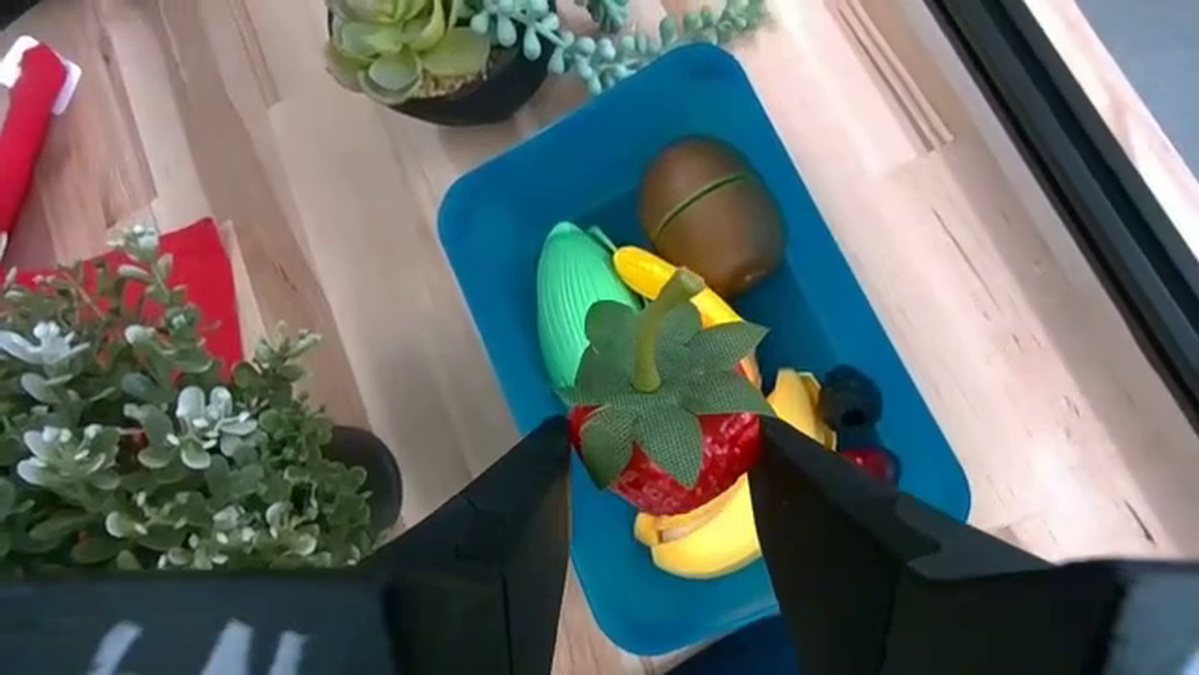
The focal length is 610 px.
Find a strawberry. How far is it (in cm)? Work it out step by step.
Position in the image: (667, 402)
Endpoints: (651, 302), (691, 509)
Size in pixels = sqrt((691 - 651)^2 + (509 - 302)^2) = 211 px
True size ≈ 3.5 cm
Depth = focal length * true size / size in pixels = 610 * 3.5 / 211 = 10.1 cm
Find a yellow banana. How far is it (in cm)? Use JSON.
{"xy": [643, 270], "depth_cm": 23.8}
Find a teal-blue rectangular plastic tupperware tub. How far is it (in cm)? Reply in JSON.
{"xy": [564, 177], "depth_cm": 25.1}
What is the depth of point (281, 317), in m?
0.333
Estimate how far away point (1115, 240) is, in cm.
21.8
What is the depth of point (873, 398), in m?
0.216
